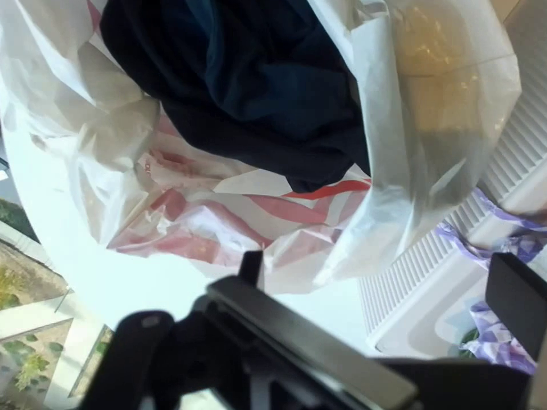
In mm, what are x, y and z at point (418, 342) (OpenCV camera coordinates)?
(138, 131, 390)

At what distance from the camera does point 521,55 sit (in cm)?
31.3

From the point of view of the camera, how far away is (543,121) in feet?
0.898

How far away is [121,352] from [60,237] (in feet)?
1.732

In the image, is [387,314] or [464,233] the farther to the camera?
[387,314]

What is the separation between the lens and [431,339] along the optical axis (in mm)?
391

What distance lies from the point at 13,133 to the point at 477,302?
0.497 m

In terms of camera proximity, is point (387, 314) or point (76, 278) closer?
point (387, 314)

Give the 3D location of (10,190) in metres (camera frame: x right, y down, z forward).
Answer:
(-0.879, -0.048, 1.460)

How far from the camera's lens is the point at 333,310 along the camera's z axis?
1.972 feet

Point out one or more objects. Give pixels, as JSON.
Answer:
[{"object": "bag", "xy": [387, 131]}]

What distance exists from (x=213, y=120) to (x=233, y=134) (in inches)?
0.66

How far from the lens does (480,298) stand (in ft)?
1.155

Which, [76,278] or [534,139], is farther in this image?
[76,278]

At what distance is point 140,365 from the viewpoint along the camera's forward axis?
0.086m

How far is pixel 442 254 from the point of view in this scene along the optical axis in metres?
0.332

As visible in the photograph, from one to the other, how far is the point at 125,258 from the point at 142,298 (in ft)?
0.287

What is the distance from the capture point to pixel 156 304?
0.632 meters
